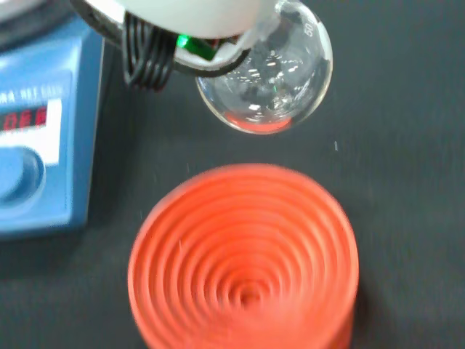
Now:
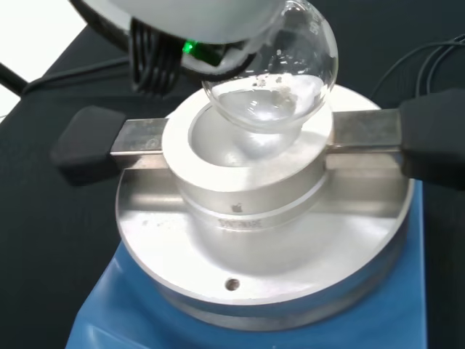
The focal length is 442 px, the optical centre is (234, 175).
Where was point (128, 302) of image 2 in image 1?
out of view
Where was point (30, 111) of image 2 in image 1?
out of view
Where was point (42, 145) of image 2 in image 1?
out of view
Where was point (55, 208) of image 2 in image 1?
out of view
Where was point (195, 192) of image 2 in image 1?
out of view
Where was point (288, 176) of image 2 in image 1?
out of view
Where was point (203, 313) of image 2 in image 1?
out of view
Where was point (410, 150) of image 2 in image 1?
out of view
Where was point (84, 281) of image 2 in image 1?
out of view
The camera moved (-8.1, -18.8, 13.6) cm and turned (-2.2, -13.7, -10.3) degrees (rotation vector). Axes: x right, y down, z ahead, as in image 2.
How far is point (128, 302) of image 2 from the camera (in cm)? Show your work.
In image 1: out of view, so can't triangulate
Estimated depth ≈ 21.8 cm
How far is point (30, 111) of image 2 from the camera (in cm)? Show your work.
In image 1: out of view, so can't triangulate
Estimated depth ≈ 45.4 cm
